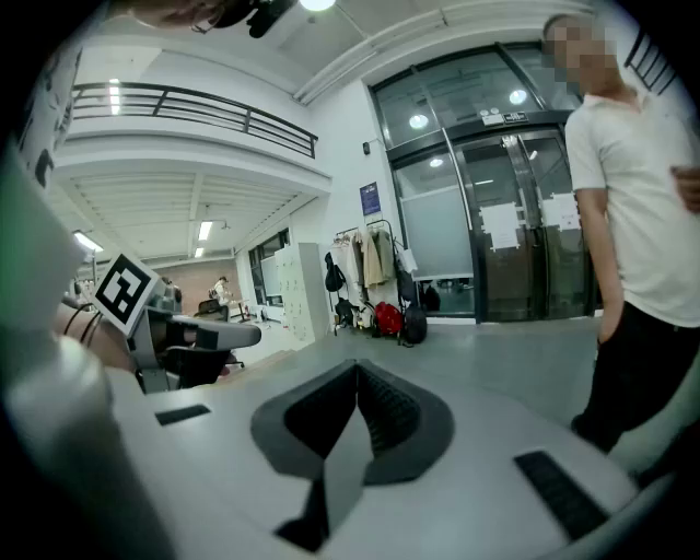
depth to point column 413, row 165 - 225 centimetres
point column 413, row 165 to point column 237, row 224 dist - 457 centimetres
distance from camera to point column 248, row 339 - 16 centimetres
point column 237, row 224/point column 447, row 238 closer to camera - point column 447, row 238
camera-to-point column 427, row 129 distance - 198 centimetres
